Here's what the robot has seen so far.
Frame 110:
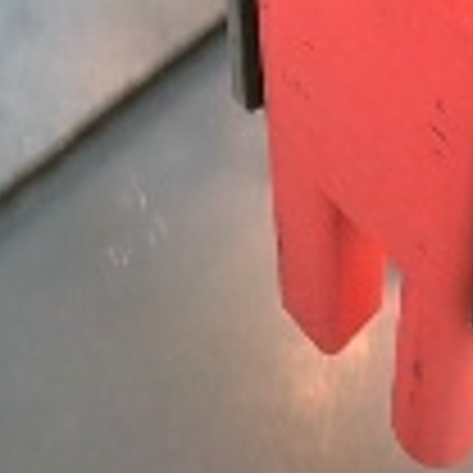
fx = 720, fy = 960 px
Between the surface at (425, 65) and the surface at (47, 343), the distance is 0.210 meters.
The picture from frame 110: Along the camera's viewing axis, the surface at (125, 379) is 0.281 meters out.
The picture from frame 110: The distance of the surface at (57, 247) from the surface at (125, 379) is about 0.064 meters.
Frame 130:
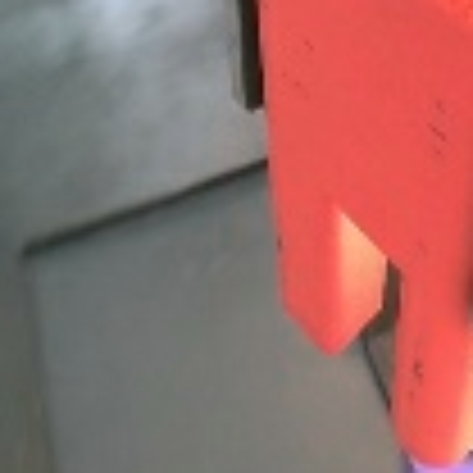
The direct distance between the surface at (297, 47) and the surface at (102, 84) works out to 0.411 meters.
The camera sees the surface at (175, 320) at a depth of 0.494 meters.
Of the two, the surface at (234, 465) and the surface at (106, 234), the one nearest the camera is the surface at (234, 465).
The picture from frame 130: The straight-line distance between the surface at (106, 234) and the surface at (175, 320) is 0.085 meters.
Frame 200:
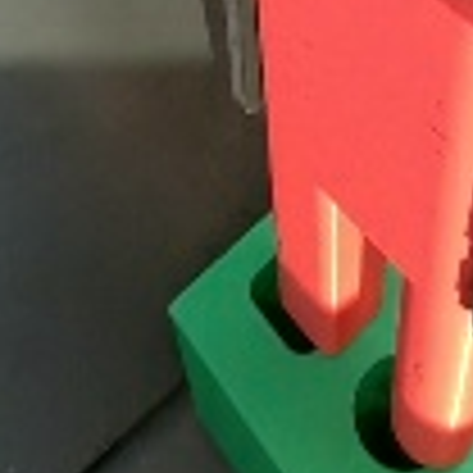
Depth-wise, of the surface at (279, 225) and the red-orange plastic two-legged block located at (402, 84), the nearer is the red-orange plastic two-legged block located at (402, 84).
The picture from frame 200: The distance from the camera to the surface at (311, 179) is 0.161 meters.
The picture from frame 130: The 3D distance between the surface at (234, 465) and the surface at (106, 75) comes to 0.238 meters.
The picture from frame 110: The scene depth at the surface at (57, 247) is 0.320 meters.
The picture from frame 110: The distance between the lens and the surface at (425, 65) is 0.120 meters.
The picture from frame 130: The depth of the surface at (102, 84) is 0.540 meters.
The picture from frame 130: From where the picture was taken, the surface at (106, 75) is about 0.541 meters away.
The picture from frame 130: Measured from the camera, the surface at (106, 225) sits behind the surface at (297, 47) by 0.401 meters.
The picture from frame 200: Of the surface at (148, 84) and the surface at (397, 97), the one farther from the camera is the surface at (148, 84).
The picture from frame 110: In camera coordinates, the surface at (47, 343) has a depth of 0.293 meters.
